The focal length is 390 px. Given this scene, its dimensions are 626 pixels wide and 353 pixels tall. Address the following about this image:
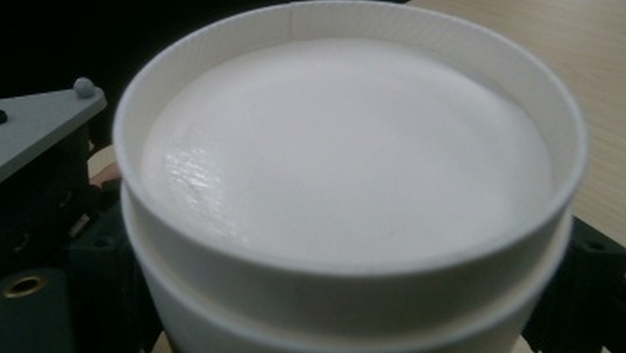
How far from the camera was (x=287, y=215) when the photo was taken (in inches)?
2.65

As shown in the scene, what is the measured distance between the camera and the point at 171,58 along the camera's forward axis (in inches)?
3.22

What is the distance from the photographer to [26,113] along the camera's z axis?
4.43 inches

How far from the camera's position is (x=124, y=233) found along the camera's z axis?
70 millimetres

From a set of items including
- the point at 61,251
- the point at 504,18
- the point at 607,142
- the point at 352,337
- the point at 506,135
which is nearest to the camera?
the point at 352,337

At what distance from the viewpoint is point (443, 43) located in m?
0.093

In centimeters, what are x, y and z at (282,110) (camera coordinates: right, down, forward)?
(-0.7, -1.4, 8.4)

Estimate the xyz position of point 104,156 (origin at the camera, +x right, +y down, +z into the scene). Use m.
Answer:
(-0.210, -0.020, 0.380)

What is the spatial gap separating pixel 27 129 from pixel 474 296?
4.78 inches

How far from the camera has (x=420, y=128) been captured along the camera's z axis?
3.19 inches

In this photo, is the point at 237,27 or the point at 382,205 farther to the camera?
the point at 237,27

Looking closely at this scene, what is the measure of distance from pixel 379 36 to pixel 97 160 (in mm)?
361

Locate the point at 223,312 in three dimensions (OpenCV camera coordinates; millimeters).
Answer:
(-13, 19, 55)

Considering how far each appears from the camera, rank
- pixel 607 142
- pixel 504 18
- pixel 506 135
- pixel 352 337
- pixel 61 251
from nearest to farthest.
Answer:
pixel 352 337 → pixel 506 135 → pixel 61 251 → pixel 607 142 → pixel 504 18

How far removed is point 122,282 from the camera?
6.7 centimetres

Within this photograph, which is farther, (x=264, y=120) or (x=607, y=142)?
(x=607, y=142)

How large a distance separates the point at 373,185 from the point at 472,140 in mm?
23

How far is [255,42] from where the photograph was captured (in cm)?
9.5

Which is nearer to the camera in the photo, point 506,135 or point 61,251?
point 506,135

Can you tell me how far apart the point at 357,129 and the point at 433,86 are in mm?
21

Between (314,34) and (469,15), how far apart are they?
1.429ft

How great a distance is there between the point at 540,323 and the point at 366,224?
0.045m

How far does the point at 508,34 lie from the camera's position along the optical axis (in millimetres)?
418
